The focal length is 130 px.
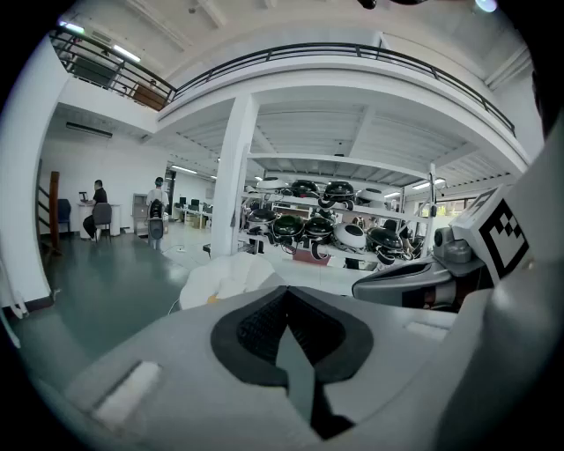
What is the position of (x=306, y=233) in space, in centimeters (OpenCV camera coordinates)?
(20.8, 9.8, 127.7)

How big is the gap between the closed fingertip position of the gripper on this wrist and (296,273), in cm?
139.8

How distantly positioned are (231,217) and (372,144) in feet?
9.327

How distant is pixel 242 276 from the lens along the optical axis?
1.165 m

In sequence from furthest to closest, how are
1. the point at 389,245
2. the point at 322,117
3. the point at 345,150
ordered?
the point at 345,150 > the point at 322,117 > the point at 389,245

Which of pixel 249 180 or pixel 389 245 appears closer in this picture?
pixel 389 245

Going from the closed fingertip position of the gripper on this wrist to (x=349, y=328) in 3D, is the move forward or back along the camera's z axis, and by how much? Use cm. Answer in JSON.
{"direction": "back", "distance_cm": 6.2}

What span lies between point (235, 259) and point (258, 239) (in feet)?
0.990

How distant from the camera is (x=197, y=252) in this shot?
9.479ft

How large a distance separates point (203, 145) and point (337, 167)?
3.683 m

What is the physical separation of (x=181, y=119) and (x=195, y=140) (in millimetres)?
1149

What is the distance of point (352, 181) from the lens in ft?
5.244

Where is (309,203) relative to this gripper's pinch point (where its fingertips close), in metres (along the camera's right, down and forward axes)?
(0.212, -0.230, 1.046)

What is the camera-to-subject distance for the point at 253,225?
4.391 ft

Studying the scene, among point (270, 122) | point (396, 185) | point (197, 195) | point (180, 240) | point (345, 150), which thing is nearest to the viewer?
point (396, 185)

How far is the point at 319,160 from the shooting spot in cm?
115.4

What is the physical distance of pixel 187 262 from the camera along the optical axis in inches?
90.64

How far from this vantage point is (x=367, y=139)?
2.026 m

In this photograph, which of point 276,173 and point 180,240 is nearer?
point 276,173

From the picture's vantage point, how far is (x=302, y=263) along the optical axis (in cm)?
175.7

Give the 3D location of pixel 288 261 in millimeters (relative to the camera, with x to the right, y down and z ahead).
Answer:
(52, 515, 1788)

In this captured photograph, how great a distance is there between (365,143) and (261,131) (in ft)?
6.885

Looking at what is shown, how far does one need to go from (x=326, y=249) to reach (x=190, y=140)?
3.991 metres

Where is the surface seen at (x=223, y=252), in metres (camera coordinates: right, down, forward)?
(-0.650, 0.303, 1.320)

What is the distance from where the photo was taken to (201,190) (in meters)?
4.759

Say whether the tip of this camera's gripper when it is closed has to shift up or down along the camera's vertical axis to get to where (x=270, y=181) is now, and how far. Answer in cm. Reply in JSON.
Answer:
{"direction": "up", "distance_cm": 49.3}

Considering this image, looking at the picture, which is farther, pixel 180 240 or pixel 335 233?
pixel 180 240
